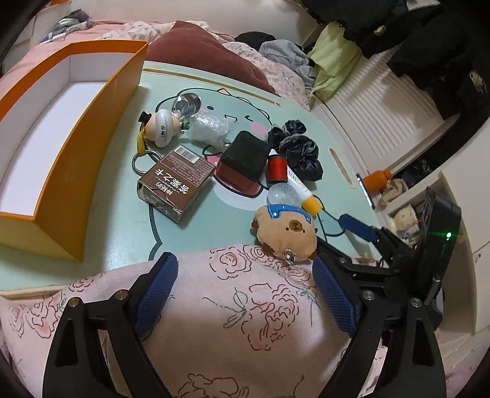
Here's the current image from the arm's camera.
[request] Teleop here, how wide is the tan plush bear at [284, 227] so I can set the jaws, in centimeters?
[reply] 5 centimeters.
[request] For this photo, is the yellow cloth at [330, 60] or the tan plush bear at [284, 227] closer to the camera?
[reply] The tan plush bear.
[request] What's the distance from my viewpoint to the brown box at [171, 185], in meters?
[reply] 0.12 meters.
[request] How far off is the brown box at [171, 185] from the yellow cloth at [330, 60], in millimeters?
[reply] 1083 millimeters.
